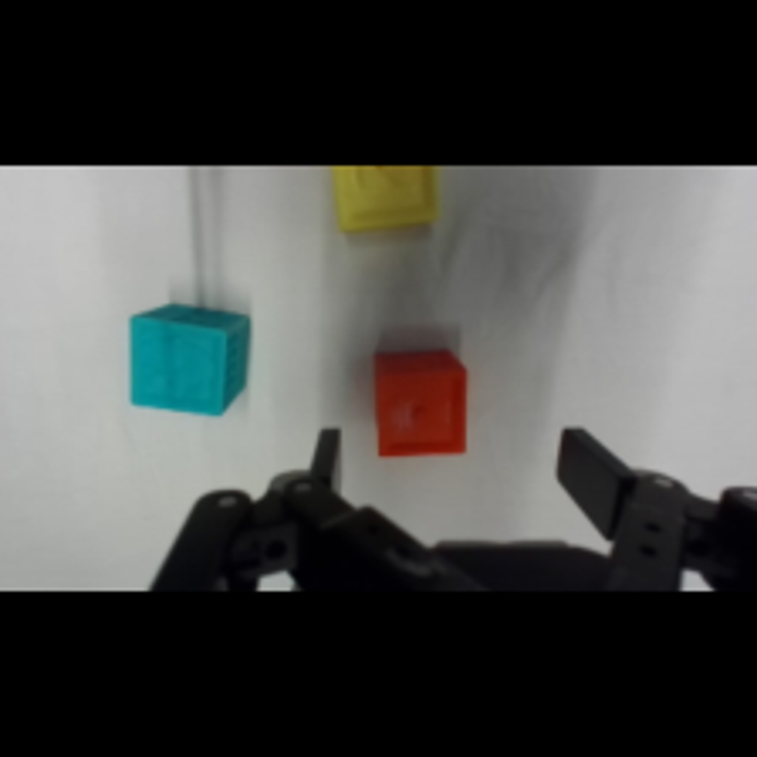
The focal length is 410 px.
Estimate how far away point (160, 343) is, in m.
0.239
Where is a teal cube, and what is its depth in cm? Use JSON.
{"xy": [187, 359], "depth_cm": 24.3}
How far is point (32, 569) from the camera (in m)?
0.344
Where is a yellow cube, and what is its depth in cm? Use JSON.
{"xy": [383, 197], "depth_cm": 21.7}
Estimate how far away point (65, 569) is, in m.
0.344
